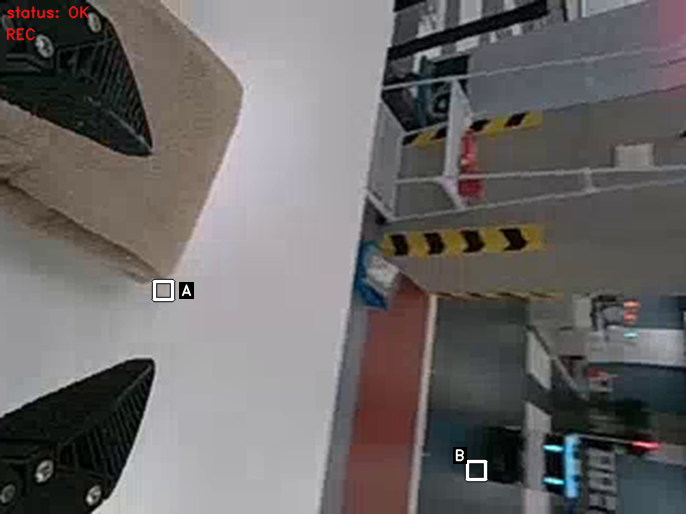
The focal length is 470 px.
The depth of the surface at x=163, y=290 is 0.4 meters.
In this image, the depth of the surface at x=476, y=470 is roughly 3.8 meters.
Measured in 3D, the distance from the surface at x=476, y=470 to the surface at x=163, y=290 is 4.1 meters.
